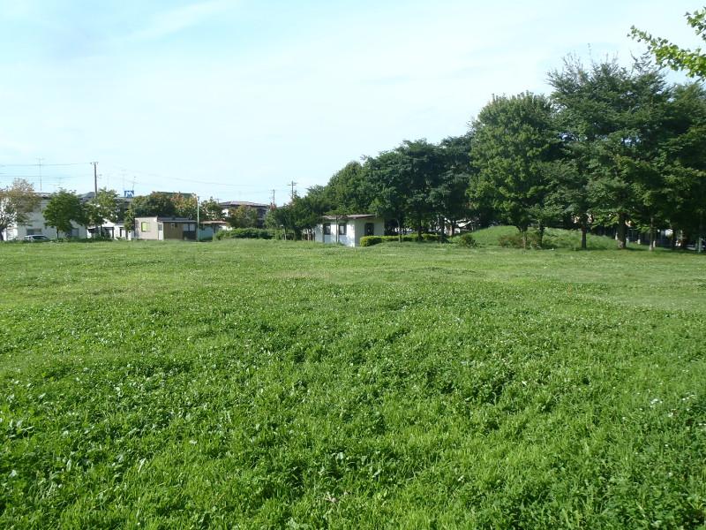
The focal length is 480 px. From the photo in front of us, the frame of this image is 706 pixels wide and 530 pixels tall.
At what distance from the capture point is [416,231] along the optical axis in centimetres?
5662

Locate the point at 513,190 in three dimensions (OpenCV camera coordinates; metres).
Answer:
(13.07, -6.09, 39.41)

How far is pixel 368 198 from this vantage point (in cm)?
5362

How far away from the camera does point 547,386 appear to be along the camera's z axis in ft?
19.1

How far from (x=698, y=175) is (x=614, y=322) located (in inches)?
1054

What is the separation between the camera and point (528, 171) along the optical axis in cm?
3872

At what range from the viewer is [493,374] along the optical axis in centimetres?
618

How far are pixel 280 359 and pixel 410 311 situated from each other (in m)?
3.60

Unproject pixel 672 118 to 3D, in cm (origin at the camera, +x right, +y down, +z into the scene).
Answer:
(2071, -946, 3127)

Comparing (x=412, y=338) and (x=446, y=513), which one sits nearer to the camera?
(x=446, y=513)

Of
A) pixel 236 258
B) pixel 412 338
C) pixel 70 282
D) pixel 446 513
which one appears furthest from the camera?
pixel 236 258

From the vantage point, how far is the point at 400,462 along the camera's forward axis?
171 inches

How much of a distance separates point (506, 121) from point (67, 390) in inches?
1606

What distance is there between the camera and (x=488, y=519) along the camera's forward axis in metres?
3.47

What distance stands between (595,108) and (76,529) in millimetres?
37644

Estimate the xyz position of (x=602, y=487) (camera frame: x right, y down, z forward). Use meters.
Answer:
(1.92, 1.71, 3.72)

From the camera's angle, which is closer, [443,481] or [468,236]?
[443,481]

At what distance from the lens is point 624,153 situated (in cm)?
3219

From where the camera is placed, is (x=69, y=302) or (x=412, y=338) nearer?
(x=412, y=338)

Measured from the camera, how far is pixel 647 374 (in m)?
6.08

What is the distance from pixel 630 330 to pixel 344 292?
6435 millimetres

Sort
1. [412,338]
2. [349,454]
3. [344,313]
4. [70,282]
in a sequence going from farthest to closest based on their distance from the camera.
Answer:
[70,282] → [344,313] → [412,338] → [349,454]

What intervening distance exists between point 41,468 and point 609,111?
37678 mm
